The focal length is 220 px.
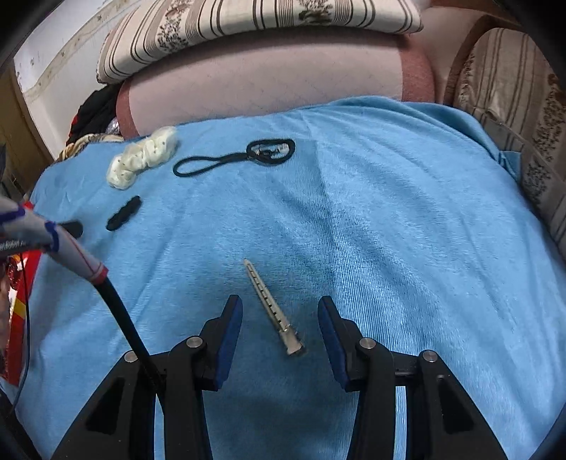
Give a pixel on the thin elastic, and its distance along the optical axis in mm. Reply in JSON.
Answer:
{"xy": [125, 213], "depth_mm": 209}

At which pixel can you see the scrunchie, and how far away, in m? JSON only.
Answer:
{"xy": [143, 157], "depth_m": 0.257}

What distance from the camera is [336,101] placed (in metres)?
0.344

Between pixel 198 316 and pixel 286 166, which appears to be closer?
pixel 198 316

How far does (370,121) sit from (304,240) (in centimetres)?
24.9

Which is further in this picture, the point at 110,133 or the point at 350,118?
the point at 110,133

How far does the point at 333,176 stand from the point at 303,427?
0.201 meters

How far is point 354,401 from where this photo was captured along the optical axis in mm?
96

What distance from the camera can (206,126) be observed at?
0.349 metres

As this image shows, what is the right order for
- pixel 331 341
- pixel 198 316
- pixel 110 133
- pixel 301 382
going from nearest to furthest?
1. pixel 331 341
2. pixel 301 382
3. pixel 198 316
4. pixel 110 133

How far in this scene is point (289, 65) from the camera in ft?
1.009

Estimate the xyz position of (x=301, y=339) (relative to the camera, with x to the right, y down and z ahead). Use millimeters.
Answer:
(14, 59, 125)

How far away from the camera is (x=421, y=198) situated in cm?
16.6

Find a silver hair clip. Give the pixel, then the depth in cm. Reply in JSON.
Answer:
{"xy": [272, 307], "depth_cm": 14.0}

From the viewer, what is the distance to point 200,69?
0.315 m

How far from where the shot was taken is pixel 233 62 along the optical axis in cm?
30.6

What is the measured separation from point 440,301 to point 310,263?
98 mm

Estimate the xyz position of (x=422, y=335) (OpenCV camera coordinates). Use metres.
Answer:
(0.089, 0.057, 0.106)

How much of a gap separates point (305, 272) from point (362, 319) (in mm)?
51

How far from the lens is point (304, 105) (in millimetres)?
367
